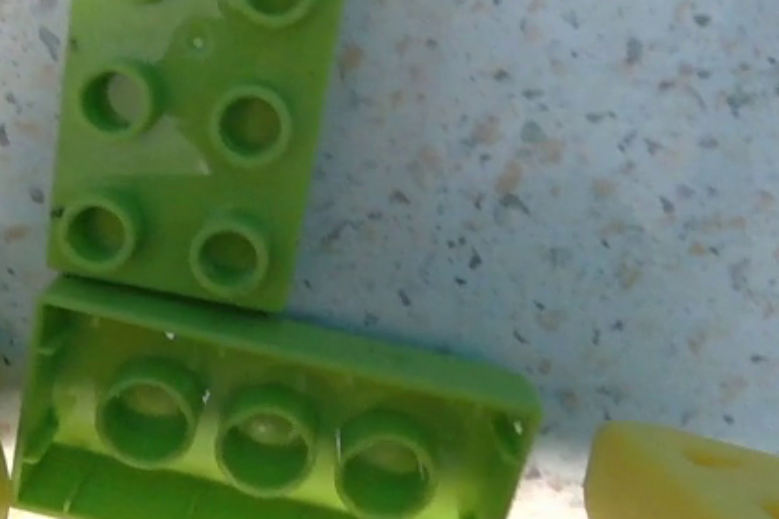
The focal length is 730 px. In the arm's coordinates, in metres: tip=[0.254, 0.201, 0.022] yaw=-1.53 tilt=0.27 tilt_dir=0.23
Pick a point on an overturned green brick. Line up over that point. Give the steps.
Overturned green brick: at (274, 451)
Spot straight below the gripper: (295, 445)
Gap right in the picture ~ -0.003 m
Gap up in the picture ~ -0.002 m
Picture right, in the arm's axes = (cos(yaw), sin(yaw)) = (cos(-1.53), sin(-1.53)) = (0.041, -0.999)
Picture up, in the arm's axes = (-sin(yaw), cos(yaw)) = (0.999, 0.041)
Move = gap right * picture right + gap up * picture up = -0.003 * (0.041, -0.999) + (-0.002) * (0.999, 0.041) = (-0.002, 0.003) m
New position = tip + move = (0.254, 0.201) + (-0.002, 0.003) = (0.252, 0.204) m
Length of the move = sqrt((-0.002)**2 + 0.003**2) = 0.004 m
Already lined up (within 0.02 m)? 0.004 < 0.02, so yes
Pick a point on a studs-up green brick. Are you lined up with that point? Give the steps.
Studs-up green brick: at (207, 17)
Spot straight below the gripper: (295, 445)
Gap right in the picture ~ -0.010 m
Gap up in the picture ~ 0.055 m
Picture right, in the arm's axes = (cos(yaw), sin(yaw)) = (cos(-1.53), sin(-1.53)) = (0.041, -0.999)
Picture up, in the arm's axes = (-sin(yaw), cos(yaw)) = (0.999, 0.041)
Move = gap right * picture right + gap up * picture up = -0.010 * (0.041, -0.999) + 0.055 * (0.999, 0.041) = (0.055, 0.012) m
New position = tip + move = (0.254, 0.201) + (0.055, 0.012) = (0.309, 0.213) m
Length of the move = sqrt(0.055**2 + 0.012**2) = 0.056 m
Lined up (within 0.02 m)? 0.056 >= 0.02, so no
